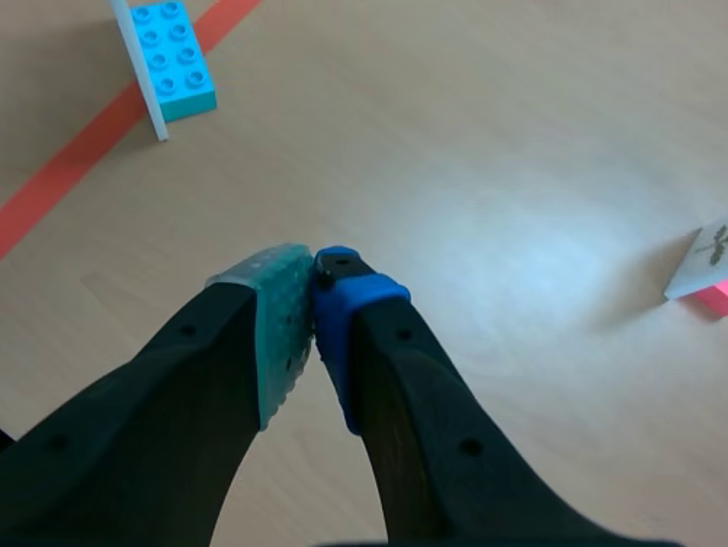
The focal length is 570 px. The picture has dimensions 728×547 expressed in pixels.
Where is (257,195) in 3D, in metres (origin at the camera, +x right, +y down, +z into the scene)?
(-0.060, -0.044, 0.324)

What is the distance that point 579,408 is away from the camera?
313 mm

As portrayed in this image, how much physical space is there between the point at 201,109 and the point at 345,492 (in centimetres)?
22.5

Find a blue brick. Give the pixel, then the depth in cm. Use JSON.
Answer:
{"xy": [175, 60], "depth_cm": 31.4}

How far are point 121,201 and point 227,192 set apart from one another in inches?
2.28

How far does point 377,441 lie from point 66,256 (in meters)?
0.27

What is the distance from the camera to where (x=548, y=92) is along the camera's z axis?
0.36 m

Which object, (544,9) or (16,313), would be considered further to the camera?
(544,9)

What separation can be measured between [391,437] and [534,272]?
0.26m

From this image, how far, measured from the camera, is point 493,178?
1.120 feet

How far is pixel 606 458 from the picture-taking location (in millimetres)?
307

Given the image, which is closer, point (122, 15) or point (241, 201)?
point (122, 15)

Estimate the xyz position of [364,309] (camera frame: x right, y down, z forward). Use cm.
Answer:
(0.0, 0.6, 10.2)

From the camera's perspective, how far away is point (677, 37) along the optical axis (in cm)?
38.1

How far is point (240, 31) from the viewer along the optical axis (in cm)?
34.7

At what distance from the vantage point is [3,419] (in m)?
0.28

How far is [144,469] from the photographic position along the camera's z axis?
0.07 m

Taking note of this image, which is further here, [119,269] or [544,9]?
[544,9]
